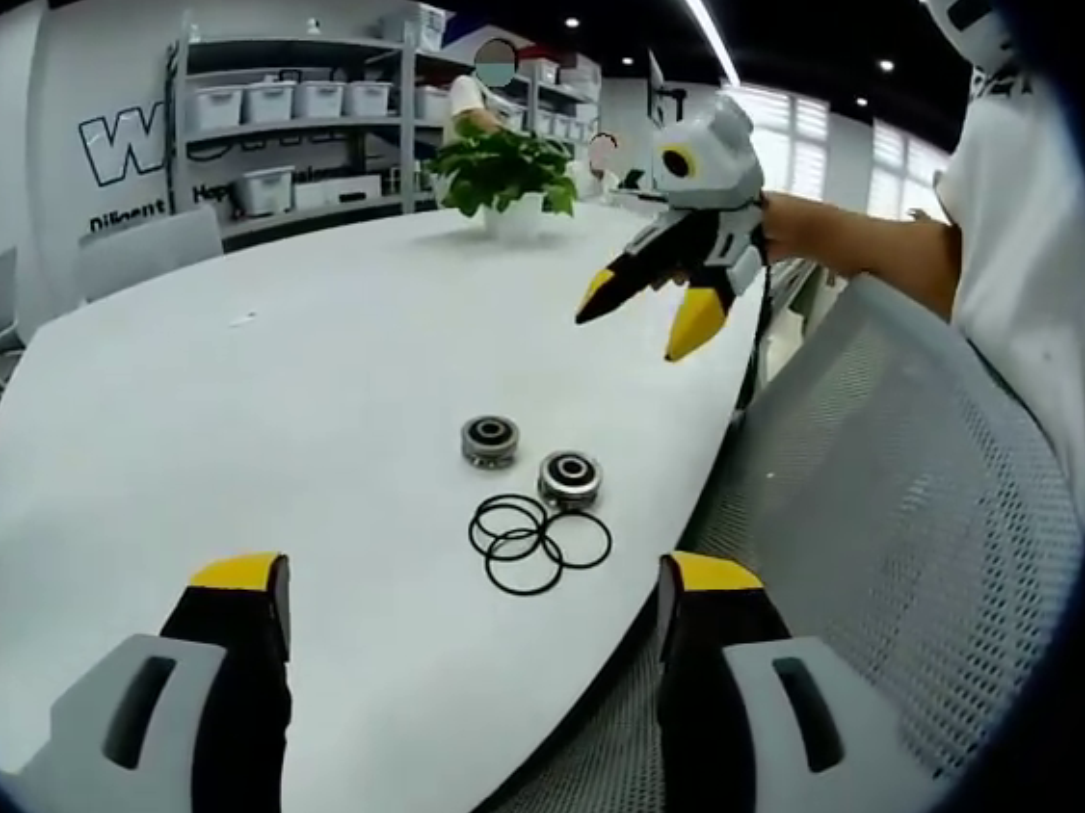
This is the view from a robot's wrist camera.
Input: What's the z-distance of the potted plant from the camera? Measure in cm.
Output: 83.9
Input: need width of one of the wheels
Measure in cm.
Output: 3.7
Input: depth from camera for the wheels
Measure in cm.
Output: 28.0
